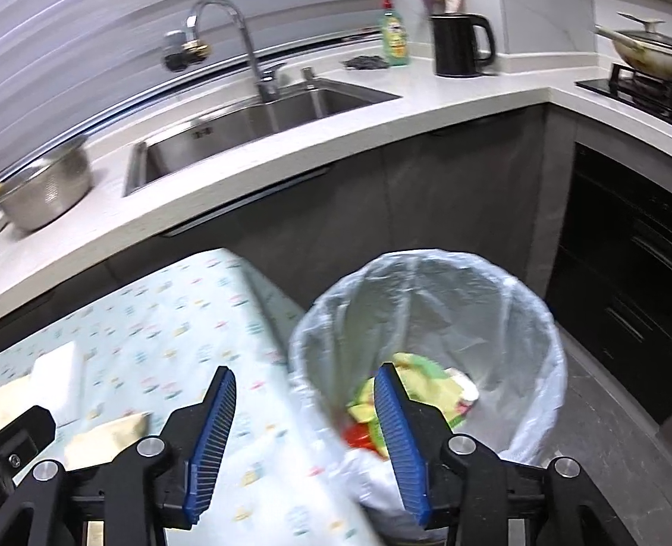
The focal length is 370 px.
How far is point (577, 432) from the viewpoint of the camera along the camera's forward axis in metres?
0.841

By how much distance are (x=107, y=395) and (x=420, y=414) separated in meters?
0.358

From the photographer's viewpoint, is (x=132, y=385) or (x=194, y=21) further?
(x=194, y=21)

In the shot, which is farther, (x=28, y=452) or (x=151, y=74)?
(x=151, y=74)

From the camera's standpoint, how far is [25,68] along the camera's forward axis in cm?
63.3

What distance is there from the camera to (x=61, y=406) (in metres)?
0.281

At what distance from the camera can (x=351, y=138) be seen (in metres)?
0.572

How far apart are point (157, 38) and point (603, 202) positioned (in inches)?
49.33

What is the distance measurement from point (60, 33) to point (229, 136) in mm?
620

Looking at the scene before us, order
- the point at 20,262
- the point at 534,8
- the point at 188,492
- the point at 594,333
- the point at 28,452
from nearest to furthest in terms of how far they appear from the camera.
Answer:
the point at 188,492
the point at 28,452
the point at 20,262
the point at 534,8
the point at 594,333

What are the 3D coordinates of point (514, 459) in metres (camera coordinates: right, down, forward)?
(0.130, 0.130, 0.216)

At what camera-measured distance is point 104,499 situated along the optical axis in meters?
0.057

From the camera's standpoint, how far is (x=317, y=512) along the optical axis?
21.5 centimetres

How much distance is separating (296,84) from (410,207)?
0.545 metres

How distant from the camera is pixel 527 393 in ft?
1.086

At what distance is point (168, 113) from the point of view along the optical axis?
0.890 meters

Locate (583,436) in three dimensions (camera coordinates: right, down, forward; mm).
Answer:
(741, 464, 825)

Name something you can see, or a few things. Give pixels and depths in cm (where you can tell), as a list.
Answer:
- clear bag (427, 326)
- yellow-green wrapper (427, 381): 40.7 cm
